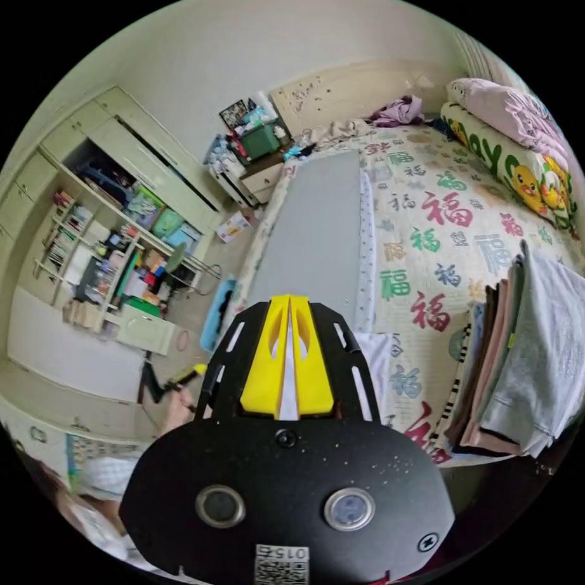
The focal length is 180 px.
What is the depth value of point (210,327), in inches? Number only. 56.1
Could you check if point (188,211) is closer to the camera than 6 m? Yes.
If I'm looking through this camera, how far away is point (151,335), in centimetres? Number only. 206.5
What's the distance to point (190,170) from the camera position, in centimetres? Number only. 234.2
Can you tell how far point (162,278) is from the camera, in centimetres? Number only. 257.0
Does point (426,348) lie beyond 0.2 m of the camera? Yes.
